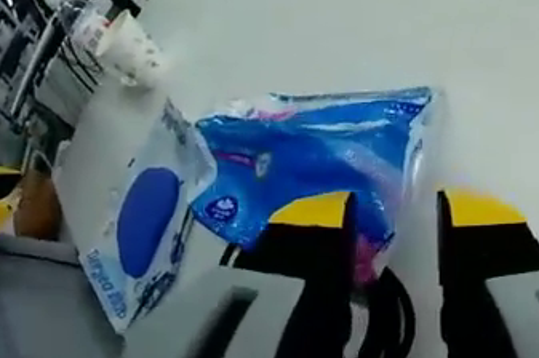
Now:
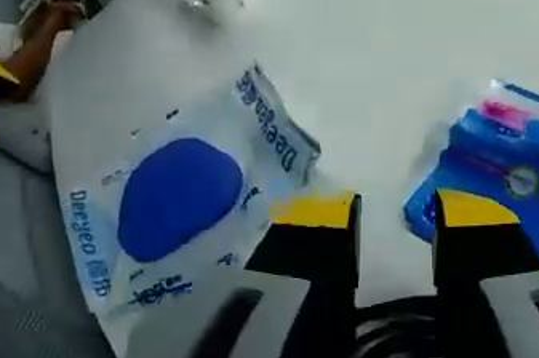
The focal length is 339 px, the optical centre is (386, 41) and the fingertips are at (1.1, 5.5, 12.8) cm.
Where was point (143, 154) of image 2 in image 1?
[121, 198]
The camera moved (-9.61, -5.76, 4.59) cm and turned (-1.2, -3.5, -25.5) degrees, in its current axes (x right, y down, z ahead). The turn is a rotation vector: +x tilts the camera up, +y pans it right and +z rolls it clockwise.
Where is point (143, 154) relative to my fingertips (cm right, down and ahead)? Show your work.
In image 1: (121, 198)
Lens distortion: too large to triangulate
Depth by eye ≈ 19.3 cm
Right of the camera ≈ -18.1 cm
Down from the camera ≈ 8.4 cm
Offset = (right, down, depth) - fingertips = (-18.1, 8.4, 19.3) - (1.1, 5.5, 12.8) = (-19.2, 2.9, 6.5) cm
Between the fingers? no
